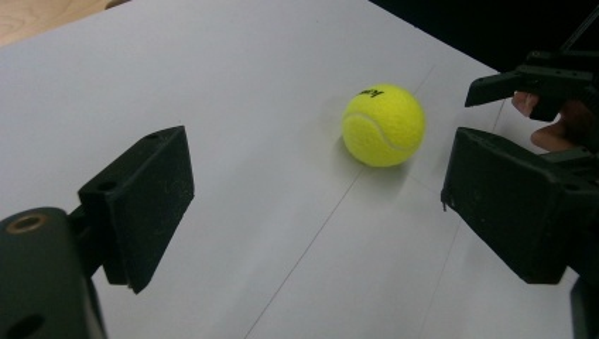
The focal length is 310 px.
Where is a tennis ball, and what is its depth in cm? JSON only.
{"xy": [383, 116], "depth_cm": 22.3}
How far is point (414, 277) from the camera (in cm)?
22.3
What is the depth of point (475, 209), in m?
0.086
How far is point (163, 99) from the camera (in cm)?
26.1
